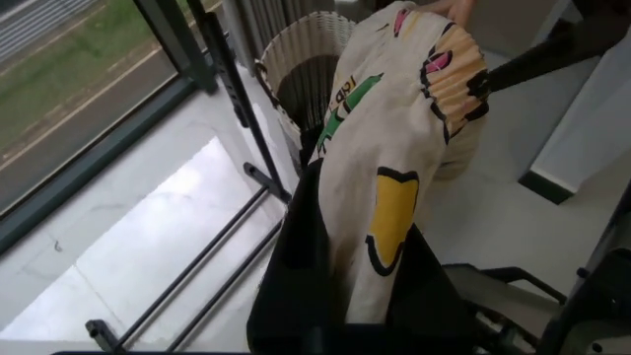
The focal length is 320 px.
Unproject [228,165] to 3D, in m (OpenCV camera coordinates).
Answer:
(-0.308, -0.045, 1.192)

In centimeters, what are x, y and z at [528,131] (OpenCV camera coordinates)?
(80.3, -16.9, 117.7)

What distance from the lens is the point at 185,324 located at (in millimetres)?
966

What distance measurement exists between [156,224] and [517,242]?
119.8 centimetres

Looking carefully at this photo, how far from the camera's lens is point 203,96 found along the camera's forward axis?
52.95 inches

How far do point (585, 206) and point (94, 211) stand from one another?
168.8 centimetres

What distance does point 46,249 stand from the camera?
3.602ft

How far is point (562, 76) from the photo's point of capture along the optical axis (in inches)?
49.60

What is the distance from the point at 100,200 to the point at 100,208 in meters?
0.032

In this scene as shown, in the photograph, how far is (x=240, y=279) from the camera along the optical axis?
101.3 centimetres

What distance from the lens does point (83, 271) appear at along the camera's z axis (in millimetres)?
1055

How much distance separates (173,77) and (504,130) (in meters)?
1.316

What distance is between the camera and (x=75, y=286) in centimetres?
103.6

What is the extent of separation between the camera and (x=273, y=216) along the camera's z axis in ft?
3.576

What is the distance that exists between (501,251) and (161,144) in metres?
1.265

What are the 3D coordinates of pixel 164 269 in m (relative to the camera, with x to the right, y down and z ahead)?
(-0.478, 0.300, 1.040)

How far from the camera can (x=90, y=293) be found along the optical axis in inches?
40.27

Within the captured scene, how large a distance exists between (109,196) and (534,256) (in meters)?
1.456
